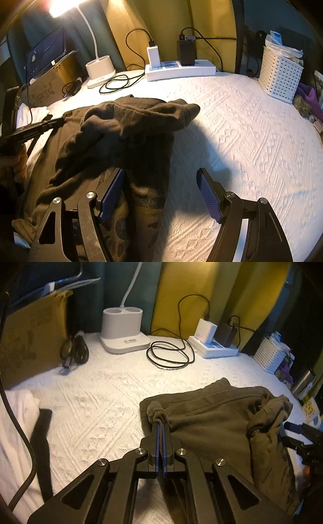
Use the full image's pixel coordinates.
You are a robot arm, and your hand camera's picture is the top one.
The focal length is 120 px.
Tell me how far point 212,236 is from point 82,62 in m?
0.590

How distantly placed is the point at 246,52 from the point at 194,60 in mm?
158

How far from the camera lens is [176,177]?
0.139 m

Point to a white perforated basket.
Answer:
(281, 77)

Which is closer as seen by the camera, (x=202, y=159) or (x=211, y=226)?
(x=211, y=226)

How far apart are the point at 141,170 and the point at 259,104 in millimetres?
261

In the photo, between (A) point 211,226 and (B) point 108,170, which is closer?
(A) point 211,226

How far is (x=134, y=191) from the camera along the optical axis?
109mm

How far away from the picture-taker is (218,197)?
0.229ft

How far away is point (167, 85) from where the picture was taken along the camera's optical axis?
10.67 inches

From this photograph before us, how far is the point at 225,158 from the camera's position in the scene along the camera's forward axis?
14.4 centimetres

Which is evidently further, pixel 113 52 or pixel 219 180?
pixel 113 52

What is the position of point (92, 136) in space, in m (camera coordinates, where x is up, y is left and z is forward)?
(0.001, 0.081, 0.134)

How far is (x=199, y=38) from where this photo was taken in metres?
0.222

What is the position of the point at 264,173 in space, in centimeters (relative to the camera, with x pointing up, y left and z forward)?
(-4.8, -13.8, 11.7)

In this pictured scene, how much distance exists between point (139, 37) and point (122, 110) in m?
0.289

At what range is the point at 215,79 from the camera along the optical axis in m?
0.269

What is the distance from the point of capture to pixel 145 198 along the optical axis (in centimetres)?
10.6
